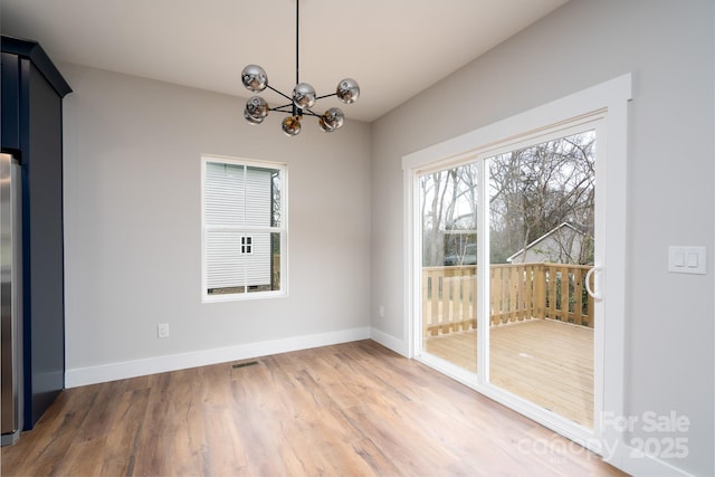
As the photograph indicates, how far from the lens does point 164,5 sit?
219 cm

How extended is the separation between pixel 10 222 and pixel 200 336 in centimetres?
178

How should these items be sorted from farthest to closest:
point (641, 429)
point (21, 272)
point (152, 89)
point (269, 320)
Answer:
point (269, 320) → point (152, 89) → point (21, 272) → point (641, 429)

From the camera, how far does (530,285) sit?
249 cm

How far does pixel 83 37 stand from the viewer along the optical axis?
2525mm

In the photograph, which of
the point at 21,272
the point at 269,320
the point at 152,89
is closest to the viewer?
the point at 21,272

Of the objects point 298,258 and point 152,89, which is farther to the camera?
point 298,258

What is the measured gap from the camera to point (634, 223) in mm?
1834

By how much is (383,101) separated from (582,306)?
2.67 meters

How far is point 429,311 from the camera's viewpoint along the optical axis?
3564 millimetres

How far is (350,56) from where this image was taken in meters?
2.80

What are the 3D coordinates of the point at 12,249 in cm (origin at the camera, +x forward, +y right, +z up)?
(214, -214, -7)

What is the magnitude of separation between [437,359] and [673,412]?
1.90 meters

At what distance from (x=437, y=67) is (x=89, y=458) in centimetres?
365

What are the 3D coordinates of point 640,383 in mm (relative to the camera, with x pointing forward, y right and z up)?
(1817, 1493, -766)

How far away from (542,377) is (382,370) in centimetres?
140

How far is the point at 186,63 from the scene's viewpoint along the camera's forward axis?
9.49ft

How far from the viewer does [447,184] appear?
3.31 metres

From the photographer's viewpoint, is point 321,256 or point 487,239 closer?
point 487,239

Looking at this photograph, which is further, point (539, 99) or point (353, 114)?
point (353, 114)

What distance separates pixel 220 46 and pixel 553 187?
8.70 ft

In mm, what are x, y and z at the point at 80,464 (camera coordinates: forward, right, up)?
(1928, -1546, -1262)

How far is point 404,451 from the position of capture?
204cm
